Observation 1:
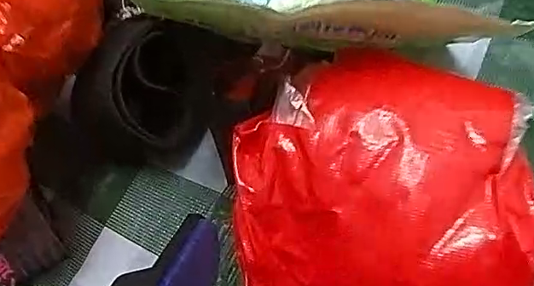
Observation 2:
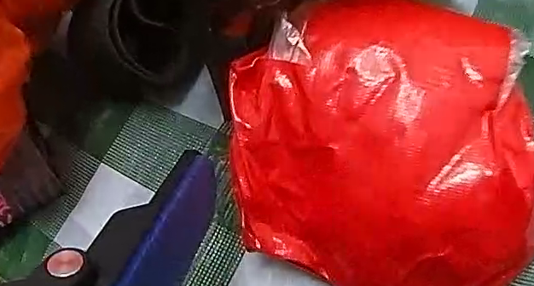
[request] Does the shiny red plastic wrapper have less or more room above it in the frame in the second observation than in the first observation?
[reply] Less
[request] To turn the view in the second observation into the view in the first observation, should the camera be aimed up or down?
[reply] Up
